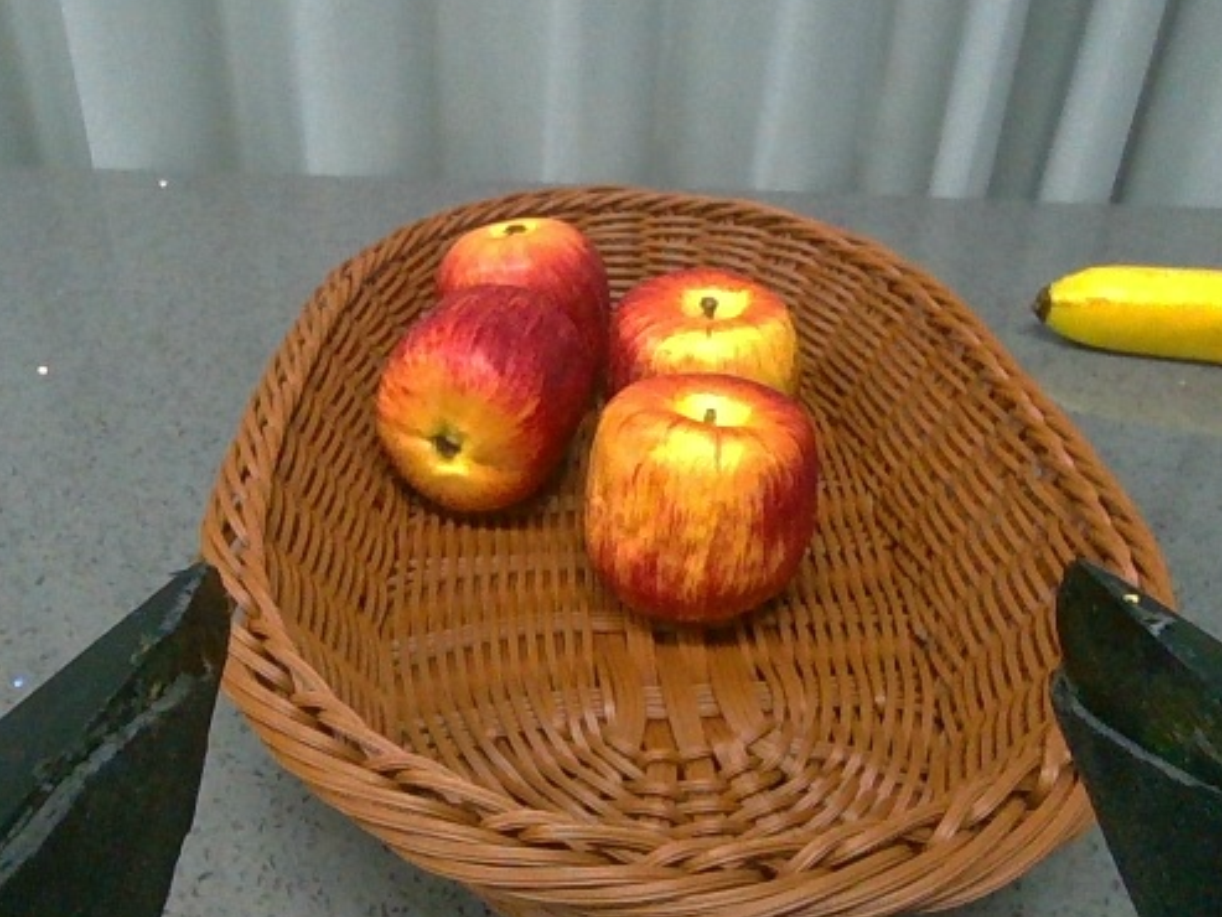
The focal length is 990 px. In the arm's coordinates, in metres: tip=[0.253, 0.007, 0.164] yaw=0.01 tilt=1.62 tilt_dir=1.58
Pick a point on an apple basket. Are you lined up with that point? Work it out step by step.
Apple basket: at (831, 764)
Spot straight below the gripper: below the image
Gap right in the image ~ 0.068 m
Gap up in the image ~ 0.091 m
Image right, in the arm's axes = (cos(yaw), sin(yaw)) = (cos(0.01), sin(0.01)) = (1.000, 0.010)
Image up, in the arm's axes = (-sin(yaw), cos(yaw)) = (-0.010, 1.000)
Move = gap right * image right + gap up * image up = 0.068 * (1.000, 0.010) + 0.091 * (-0.010, 1.000) = (0.067, 0.092) m
Goal = tip + move = (0.253, 0.007) + (0.067, 0.092) = (0.320, 0.099) m
Length of the move = sqrt(0.067**2 + 0.092**2) = 0.114 m
Lined up (within 0.02 m)? 0.114 >= 0.02, so no
